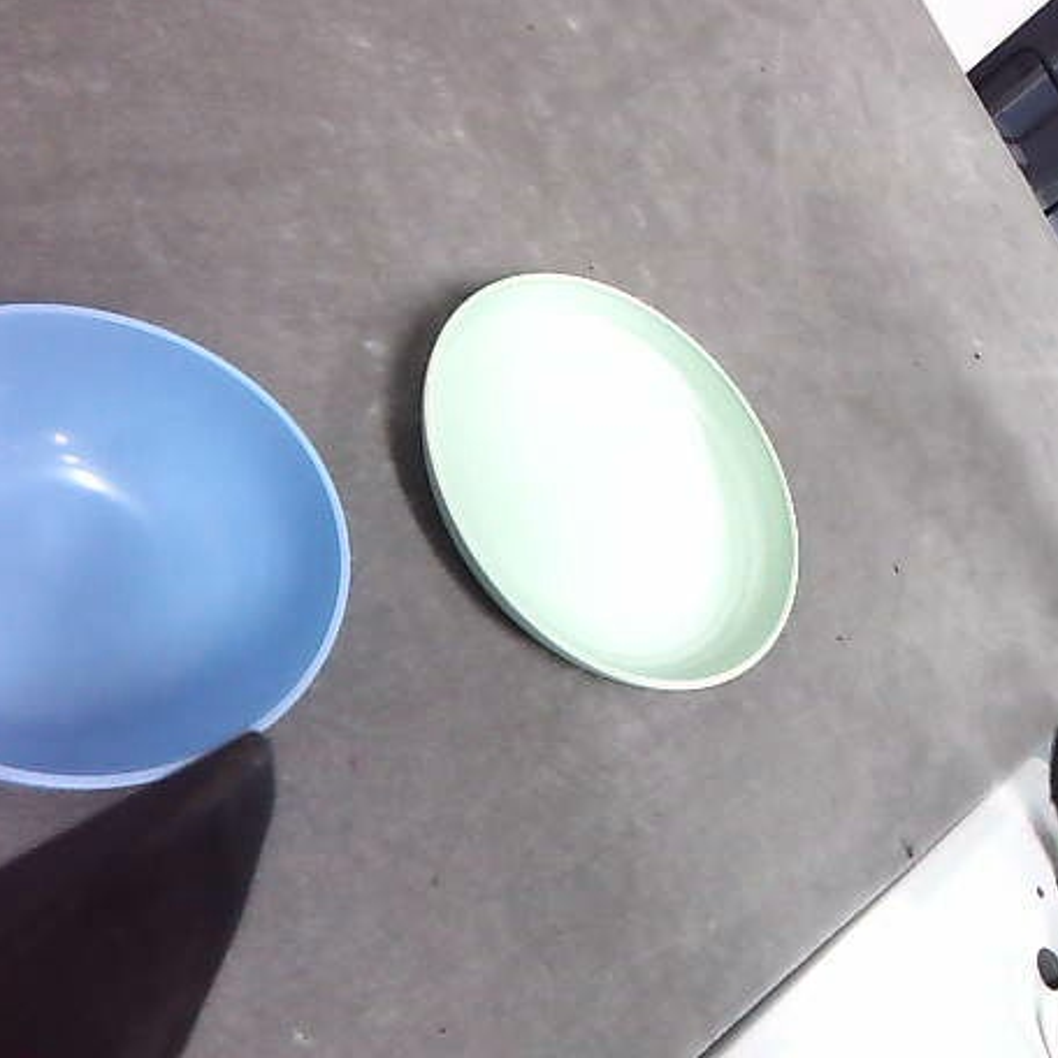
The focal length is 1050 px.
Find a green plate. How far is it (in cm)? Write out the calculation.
Position in the image: (611, 490)
Endpoints: (489, 285), (725, 679)
Size in the image = √((725 − 489)² + (679 − 285)²) = 459 px
Actual size ≈ 19.7 cm
Depth = focal length × actual size ÷ size in the image = 1050 × 19.7 ÷ 459 = 45.1 cm
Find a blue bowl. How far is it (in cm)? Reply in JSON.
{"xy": [131, 576], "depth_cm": 32.6}
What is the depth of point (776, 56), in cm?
78.8
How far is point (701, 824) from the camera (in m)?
0.429
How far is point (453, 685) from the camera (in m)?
0.384
